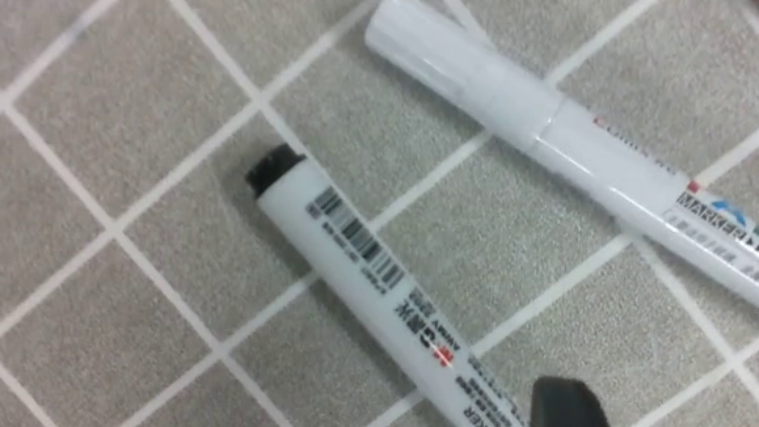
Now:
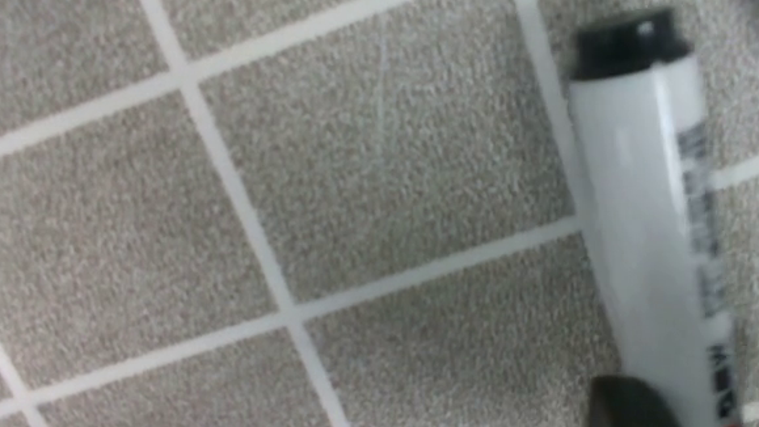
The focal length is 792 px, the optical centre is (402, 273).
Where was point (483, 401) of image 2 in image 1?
[355, 368]
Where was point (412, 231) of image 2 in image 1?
[270, 274]
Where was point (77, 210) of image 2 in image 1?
[80, 328]
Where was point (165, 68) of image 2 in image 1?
[103, 229]
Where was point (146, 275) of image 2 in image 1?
[129, 355]
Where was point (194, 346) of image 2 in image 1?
[171, 391]
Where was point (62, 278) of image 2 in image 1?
[83, 373]
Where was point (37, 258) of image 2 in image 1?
[65, 365]
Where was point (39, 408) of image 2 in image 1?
out of view
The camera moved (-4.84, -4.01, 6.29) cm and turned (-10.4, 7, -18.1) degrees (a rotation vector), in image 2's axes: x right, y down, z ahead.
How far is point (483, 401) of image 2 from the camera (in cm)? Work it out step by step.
Same point in image 1: (355, 368)
Lens distortion: small
Without the rotation = (355, 368) rotated by (10.4, -7, 18.1) degrees = (253, 191)
Disparity in x = 253 − 483 = -230 px
Pixels from centre = 253 − 402 = -149 px
Depth = (focal length × move right − pixels from centre × move ahead) / disparity = (792 × (-4.84) − (-149) × 6.29) / (-230) = (-3833.28 − (-937.21)) / (-230) = -2896.07 / (-230) = 12.6 cm
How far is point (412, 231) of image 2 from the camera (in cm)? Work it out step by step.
Same point in image 1: (270, 274)
Lens distortion: small
Without the rotation = (270, 274) rotated by (10.4, -7, 18.1) degrees = (195, 70)
Disparity in x = 195 − 412 = -217 px
Pixels from centre = 195 − 402 = -207 px
Depth = (focal length × move right − pixels from centre × move ahead) / disparity = (792 × (-4.84) − (-207) × 6.29) / (-217) = (-3833.28 − (-1302.03)) / (-217) = -2531.25 / (-217) = 11.7 cm
